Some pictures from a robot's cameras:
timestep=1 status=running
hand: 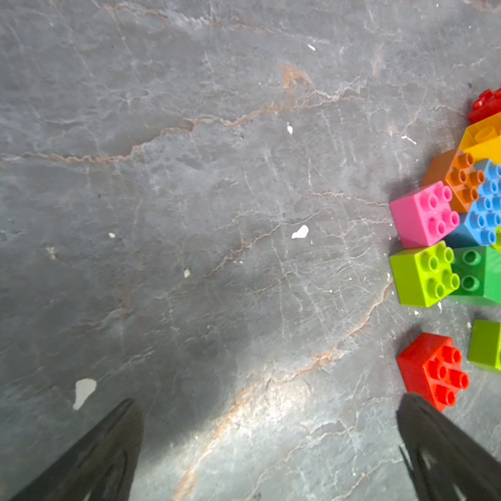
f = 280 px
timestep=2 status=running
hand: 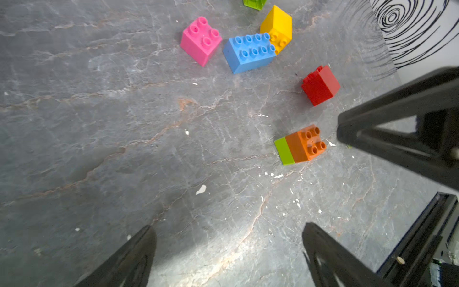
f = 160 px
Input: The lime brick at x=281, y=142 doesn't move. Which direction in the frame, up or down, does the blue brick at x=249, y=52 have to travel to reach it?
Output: down
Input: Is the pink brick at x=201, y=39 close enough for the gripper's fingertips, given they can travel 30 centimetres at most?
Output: yes
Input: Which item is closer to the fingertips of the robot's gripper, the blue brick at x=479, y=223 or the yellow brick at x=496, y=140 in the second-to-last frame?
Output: the blue brick
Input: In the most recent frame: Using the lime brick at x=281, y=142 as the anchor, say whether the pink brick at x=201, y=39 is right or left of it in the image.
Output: left
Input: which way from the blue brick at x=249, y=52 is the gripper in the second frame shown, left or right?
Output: left
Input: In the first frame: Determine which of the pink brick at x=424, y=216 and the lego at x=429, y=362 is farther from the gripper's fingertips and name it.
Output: the pink brick
